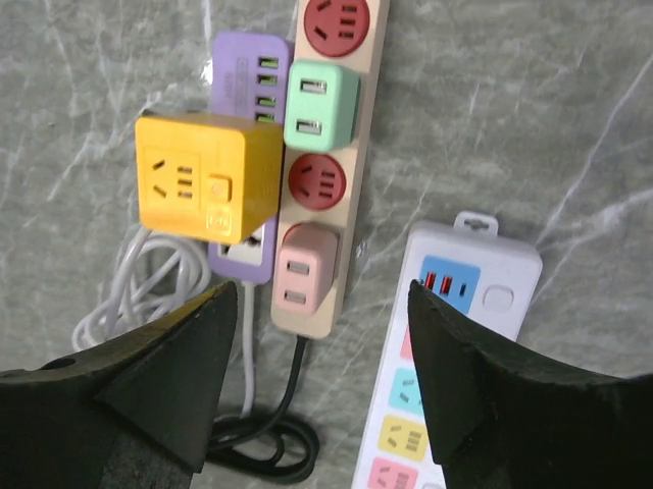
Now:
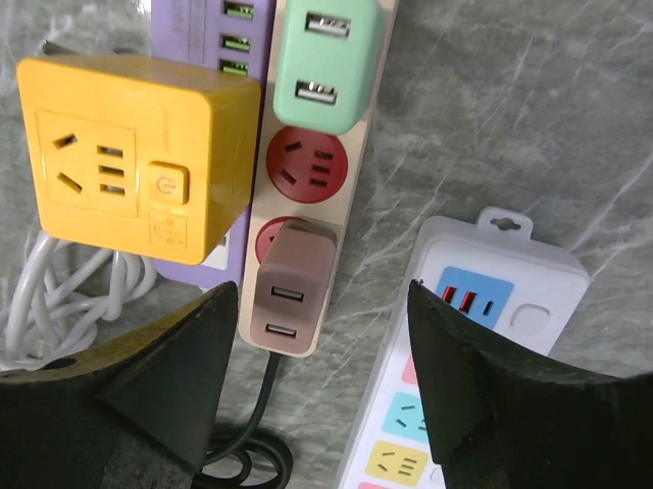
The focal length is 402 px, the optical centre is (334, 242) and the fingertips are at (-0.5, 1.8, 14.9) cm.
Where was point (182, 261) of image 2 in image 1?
[226, 241]
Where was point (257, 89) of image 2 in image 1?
[280, 131]
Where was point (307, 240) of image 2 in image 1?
[315, 235]
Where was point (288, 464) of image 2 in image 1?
[315, 447]
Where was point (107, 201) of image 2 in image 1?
[181, 202]
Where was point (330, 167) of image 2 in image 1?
[333, 183]
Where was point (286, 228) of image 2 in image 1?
[301, 228]
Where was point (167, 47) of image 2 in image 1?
[222, 107]
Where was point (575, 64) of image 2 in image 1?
[514, 99]
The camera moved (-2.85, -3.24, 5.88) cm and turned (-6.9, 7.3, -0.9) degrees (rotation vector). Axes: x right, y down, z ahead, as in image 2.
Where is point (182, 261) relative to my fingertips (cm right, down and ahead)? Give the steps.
Match in image 1: (226, 241)
Lens distortion: small
With the camera's turn undone = (226, 241) rotated by (6.9, -7.3, 0.9) degrees = (168, 189)
Disparity in y = 189 − 261 = -72 px
Pixels from centre = 189 − 242 = -53 px
Depth = (focal length × move down − pixels from centre × move ahead) ÷ disparity = (402 × (-3.24) − (-53) × 5.88) ÷ (-72) = (-1302.48 − (-311.64)) ÷ (-72) = -990.84 ÷ (-72) = 13.8 cm
Right of the camera = (x − centre x) × depth ÷ focal length = (182 − 334) × 13.8 ÷ 402 = -5.2 cm
Down from the camera = (y − centre y) × depth ÷ focal length = (261 − 242) × 13.8 ÷ 402 = 0.7 cm
From the fingertips = (right, down, depth) − fingertips = (-5.2, 0.7, 13.8) − (-0.5, 1.8, 14.9) = (-4.7, -1.1, -1.1) cm
Between the fingers? maybe
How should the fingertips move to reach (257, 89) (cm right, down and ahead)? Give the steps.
Match in image 1: (280, 131)
Lens distortion: small
With the camera's turn undone = (280, 131) rotated by (6.9, -7.3, 0.9) degrees = (225, 72)
Disparity in x = 225 − 257 = -32 px
Pixels from centre = 225 − 334 = -109 px
Depth = (focal length × move right − pixels from centre × move ahead) ÷ disparity = (402 × (-2.85) − (-109) × 5.88) ÷ (-32) = (-1145.7 − (-640.92)) ÷ (-32) = -504.78 ÷ (-32) = 15.8 cm
Right of the camera = (x − centre x) × depth ÷ focal length = (257 − 334) × 15.8 ÷ 402 = -3.0 cm
Down from the camera = (y − centre y) × depth ÷ focal length = (89 − 242) × 15.8 ÷ 402 = -6.0 cm
From the fingertips = (right, down, depth) − fingertips = (-3.0, -6.0, 15.8) − (-0.5, 1.8, 14.9) = (-2.5, -7.8, 0.9) cm
Between the fingers? no
